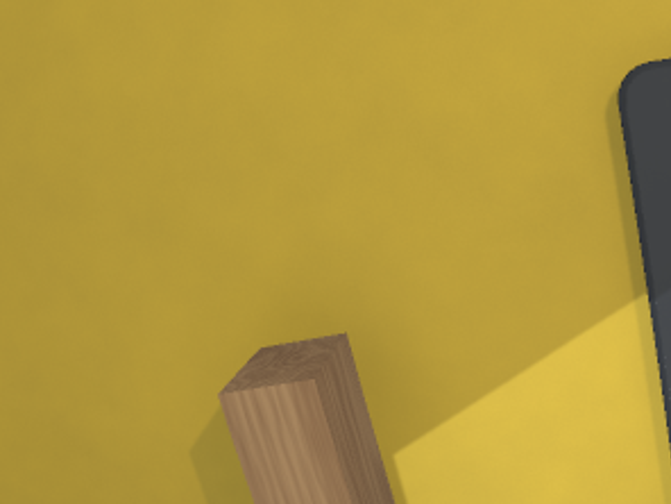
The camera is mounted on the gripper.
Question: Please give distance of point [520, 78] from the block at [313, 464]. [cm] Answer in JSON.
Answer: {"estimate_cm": 12.5}

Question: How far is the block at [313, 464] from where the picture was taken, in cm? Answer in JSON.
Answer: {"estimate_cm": 25.7}

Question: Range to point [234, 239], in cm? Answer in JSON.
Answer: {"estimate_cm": 28.9}

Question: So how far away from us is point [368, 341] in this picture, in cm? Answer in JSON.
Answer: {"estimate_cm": 28.6}

